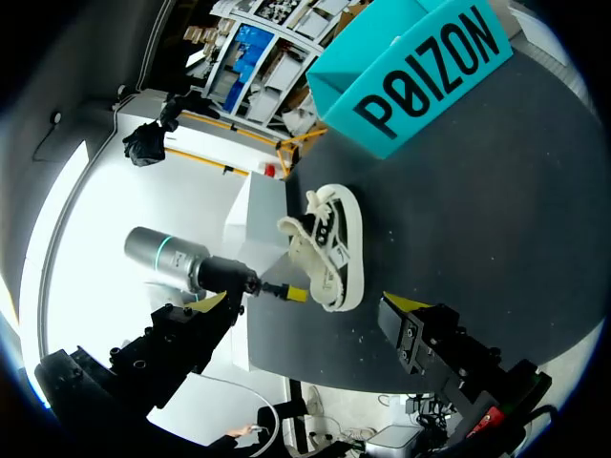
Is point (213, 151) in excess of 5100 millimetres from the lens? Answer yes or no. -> no
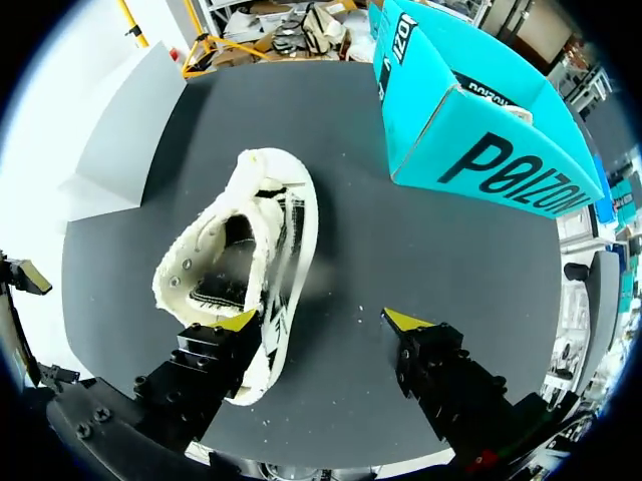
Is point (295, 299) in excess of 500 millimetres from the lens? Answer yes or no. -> no
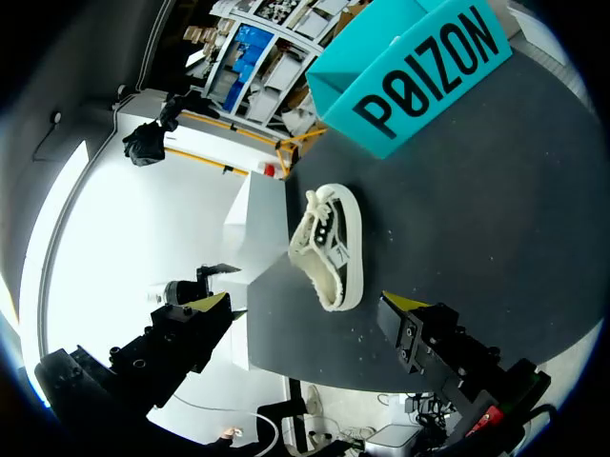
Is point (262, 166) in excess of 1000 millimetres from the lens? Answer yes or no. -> yes
